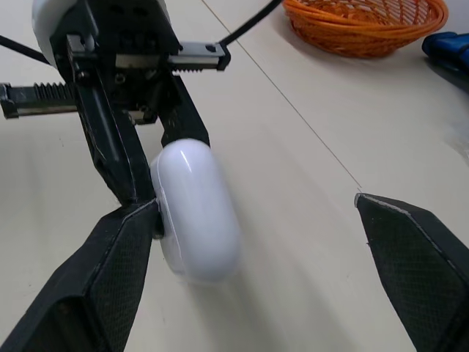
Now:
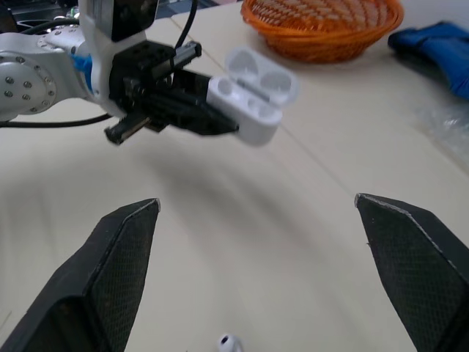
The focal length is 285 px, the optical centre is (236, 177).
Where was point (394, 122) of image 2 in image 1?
[427, 133]
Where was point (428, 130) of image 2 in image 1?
[463, 147]
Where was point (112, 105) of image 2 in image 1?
moved
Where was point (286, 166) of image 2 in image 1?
[310, 168]
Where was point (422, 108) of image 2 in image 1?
[455, 123]
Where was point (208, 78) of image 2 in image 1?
moved
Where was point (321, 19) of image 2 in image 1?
[351, 8]
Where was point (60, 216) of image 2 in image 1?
[35, 198]
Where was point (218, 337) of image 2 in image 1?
out of view
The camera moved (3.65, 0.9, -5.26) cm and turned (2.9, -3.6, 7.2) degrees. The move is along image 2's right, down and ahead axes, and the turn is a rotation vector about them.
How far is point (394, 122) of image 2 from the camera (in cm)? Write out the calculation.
Same point in image 1: (427, 133)
Lens distortion: small
With the camera's turn undone = (427, 133) rotated by (-2.9, 3.6, -7.2) degrees = (446, 120)
Parallax in x = 446 − 394 = 52 px
Pixels from centre = 446 − 236 = 210 px
Depth = (focal length × move right − pixels from centre × move ahead) ÷ parallax = (285 × 3.65 − 210 × (-5.26)) ÷ 52 = (1040.25 − (-1104.6)) ÷ 52 = 2144.85 ÷ 52 = 41.2 cm
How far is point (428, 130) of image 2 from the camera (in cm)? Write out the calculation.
Same point in image 1: (463, 147)
Lens distortion: small
With the camera's turn undone = (463, 147) rotated by (-2.9, 3.6, -7.2) degrees = (487, 130)
Parallax in x = 487 − 428 = 59 px
Pixels from centre = 487 − 236 = 251 px
Depth = (focal length × move right − pixels from centre × move ahead) ÷ parallax = (285 × 3.65 − 251 × (-5.26)) ÷ 59 = (1040.25 − (-1320.26)) ÷ 59 = 2360.51 ÷ 59 = 40.0 cm
